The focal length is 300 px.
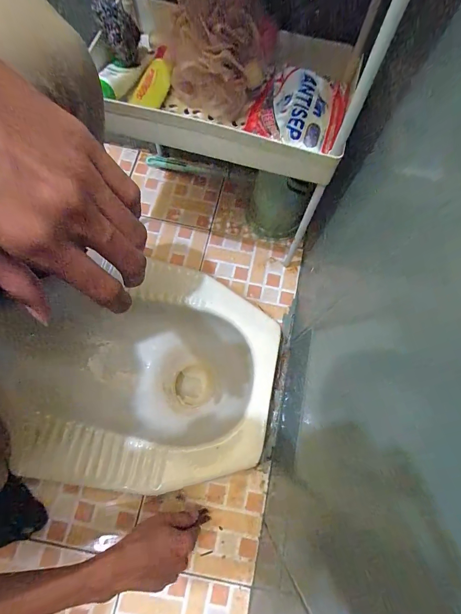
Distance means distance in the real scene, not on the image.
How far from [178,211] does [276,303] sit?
0.292m

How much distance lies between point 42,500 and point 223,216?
619 millimetres

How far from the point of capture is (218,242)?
65.2cm

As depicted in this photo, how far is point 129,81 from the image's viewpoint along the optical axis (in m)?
0.480

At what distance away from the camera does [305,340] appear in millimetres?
564

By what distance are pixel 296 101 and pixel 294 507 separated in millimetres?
609

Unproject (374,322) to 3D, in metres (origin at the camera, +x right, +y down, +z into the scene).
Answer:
(0.248, 0.028, 0.516)

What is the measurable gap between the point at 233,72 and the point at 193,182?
0.301 meters

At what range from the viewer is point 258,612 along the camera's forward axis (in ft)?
1.408

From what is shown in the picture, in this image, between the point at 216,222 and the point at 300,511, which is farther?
the point at 216,222

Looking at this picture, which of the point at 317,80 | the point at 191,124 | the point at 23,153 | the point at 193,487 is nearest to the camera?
the point at 23,153

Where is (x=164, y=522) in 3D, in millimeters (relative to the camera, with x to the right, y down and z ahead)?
(-91, 298, 398)

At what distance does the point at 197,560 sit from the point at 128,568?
15.3cm

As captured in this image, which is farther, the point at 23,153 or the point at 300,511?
the point at 300,511

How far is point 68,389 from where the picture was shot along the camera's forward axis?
1.948 feet

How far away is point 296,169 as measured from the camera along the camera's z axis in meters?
0.394

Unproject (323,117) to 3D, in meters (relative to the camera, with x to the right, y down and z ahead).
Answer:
(0.124, -0.248, 0.420)

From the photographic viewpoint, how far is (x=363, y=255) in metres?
0.514

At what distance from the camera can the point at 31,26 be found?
0.899ft

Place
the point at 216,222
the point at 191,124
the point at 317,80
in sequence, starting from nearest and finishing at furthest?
the point at 191,124 < the point at 317,80 < the point at 216,222

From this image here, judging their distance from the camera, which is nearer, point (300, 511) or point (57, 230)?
point (57, 230)

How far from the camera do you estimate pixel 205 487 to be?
48.7cm

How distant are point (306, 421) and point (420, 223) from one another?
36.0 centimetres
